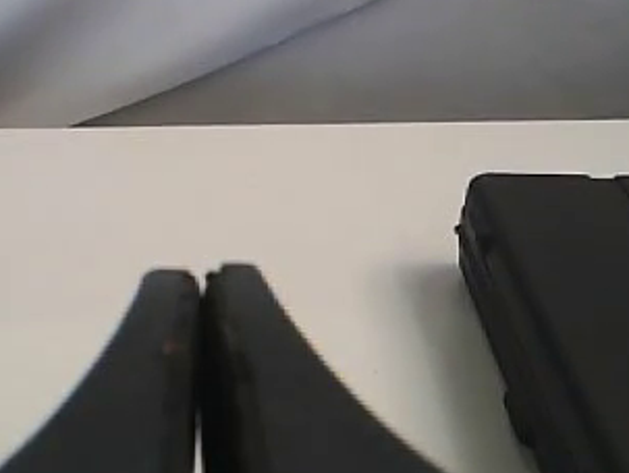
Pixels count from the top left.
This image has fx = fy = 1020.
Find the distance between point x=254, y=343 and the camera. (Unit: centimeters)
9.8 cm
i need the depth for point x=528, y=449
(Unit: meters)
0.440 m
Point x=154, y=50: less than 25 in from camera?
No
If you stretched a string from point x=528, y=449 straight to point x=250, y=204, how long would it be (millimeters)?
230 mm
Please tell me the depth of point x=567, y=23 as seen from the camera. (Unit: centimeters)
99.0 cm
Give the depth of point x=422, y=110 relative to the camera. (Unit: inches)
40.0 in
